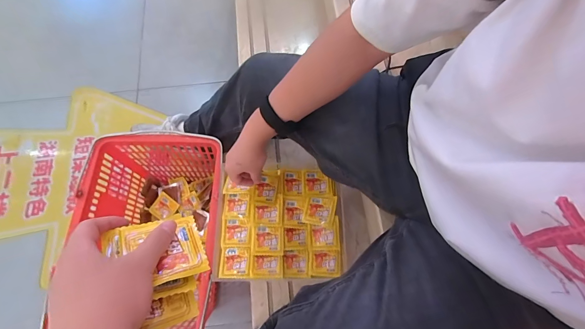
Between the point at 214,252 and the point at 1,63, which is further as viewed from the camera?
the point at 1,63

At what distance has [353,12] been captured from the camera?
36.8cm

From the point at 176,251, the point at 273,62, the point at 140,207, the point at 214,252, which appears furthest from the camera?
the point at 140,207

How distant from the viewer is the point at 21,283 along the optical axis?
86.3 centimetres

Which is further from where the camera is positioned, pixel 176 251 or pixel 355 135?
pixel 355 135

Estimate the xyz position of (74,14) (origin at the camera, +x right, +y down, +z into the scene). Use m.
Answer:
(-0.937, -0.645, 1.262)

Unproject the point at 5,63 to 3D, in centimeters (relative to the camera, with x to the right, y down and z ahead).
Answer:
(-108.5, -38.3, 110.8)

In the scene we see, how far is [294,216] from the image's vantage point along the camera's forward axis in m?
0.658

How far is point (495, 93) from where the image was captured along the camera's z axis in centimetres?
23.4

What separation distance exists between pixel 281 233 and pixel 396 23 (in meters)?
0.459

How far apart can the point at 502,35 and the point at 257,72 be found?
421mm

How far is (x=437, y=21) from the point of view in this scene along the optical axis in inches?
11.81

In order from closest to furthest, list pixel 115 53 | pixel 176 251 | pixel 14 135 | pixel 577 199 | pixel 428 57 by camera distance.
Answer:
1. pixel 577 199
2. pixel 176 251
3. pixel 428 57
4. pixel 14 135
5. pixel 115 53

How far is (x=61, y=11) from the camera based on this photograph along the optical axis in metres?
1.243

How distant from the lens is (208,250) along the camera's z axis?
0.634 m

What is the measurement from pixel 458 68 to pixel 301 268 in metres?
0.485

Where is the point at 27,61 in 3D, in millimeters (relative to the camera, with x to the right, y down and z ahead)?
(-1034, -403, 1144)

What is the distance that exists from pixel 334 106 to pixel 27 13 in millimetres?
1431

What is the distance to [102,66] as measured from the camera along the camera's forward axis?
1.300 m

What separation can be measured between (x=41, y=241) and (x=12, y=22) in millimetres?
894

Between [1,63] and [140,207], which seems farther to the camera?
[1,63]

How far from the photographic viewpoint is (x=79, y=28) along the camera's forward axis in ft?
4.151

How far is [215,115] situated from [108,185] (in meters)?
0.332
